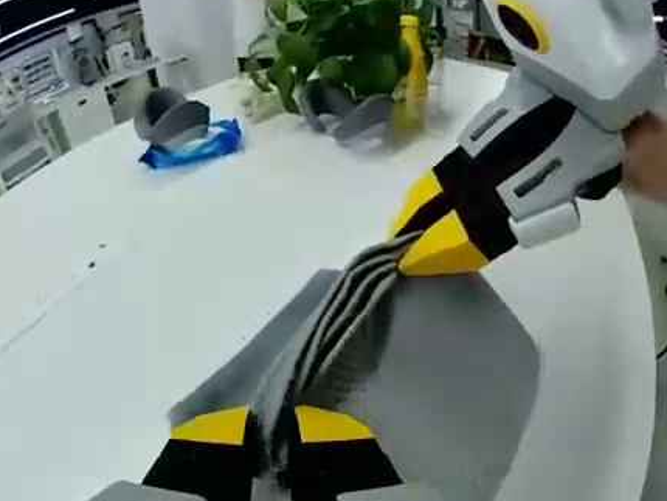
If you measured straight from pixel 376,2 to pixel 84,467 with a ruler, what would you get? Somewhere around 27 inches.
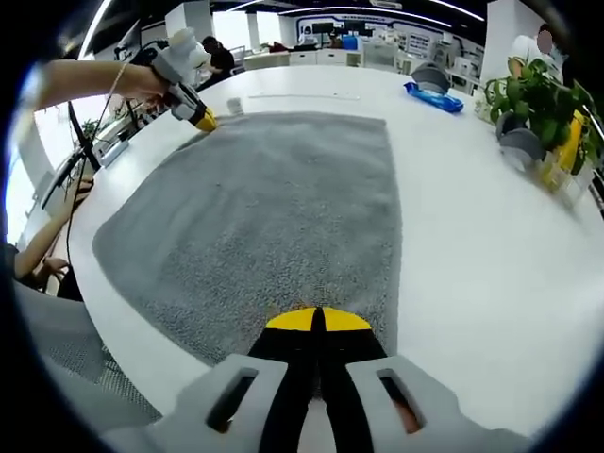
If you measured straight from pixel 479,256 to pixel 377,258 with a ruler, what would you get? Somewhere around 4 inches.
